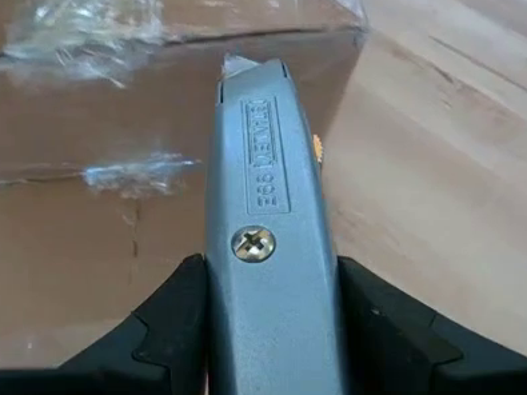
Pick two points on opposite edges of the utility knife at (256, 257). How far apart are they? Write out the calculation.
Real size ≈ 2.6 cm
Edge pixels: (208, 264), (332, 248)
Size in pixels = √((332 − 208)² + (264 − 248)²) = 125 px
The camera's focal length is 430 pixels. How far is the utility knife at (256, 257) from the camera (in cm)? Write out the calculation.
Depth = focal length × real size ÷ size in pixels = 430 × 2.6 ÷ 125 = 8.9 cm
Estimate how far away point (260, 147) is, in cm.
10.8
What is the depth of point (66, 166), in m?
0.230
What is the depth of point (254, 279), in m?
0.087
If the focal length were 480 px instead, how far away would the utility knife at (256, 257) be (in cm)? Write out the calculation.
Depth = focal length × real size ÷ size in pixels = 480 × 2.6 ÷ 125 = 10.0 cm
